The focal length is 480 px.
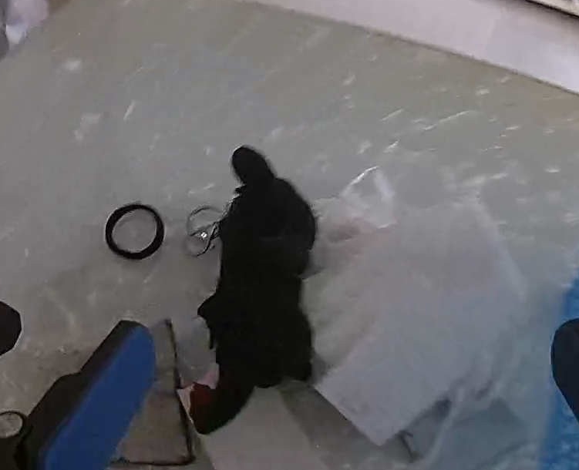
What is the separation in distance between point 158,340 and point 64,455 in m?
0.25

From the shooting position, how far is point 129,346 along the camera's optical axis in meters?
0.10

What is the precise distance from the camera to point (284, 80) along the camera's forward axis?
0.45m

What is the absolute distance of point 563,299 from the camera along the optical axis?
321 mm

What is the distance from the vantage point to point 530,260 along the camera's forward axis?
344 millimetres

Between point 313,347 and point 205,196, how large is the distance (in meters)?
0.16

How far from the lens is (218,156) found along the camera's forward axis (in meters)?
0.40

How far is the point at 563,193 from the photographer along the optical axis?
1.262 feet

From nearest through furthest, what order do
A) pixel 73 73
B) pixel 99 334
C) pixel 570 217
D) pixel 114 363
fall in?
1. pixel 114 363
2. pixel 99 334
3. pixel 570 217
4. pixel 73 73

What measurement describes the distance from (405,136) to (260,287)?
223 mm

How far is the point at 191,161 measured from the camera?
39.4cm

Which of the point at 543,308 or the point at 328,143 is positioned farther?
the point at 328,143

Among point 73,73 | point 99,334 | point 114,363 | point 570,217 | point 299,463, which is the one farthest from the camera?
point 73,73

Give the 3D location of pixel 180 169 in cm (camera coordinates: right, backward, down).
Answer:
(-9.3, -38.9, -5.3)

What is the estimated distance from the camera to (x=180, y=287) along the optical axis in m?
0.33

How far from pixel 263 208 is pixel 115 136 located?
201 millimetres

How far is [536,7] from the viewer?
1402 mm

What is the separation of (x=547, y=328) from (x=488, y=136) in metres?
0.20

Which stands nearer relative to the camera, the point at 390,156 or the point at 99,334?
the point at 99,334

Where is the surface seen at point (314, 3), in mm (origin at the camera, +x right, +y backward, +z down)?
(63, -1314, -700)

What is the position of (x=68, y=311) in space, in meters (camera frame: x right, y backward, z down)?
(-0.163, -0.317, 0.058)

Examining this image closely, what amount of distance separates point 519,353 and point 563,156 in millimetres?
228
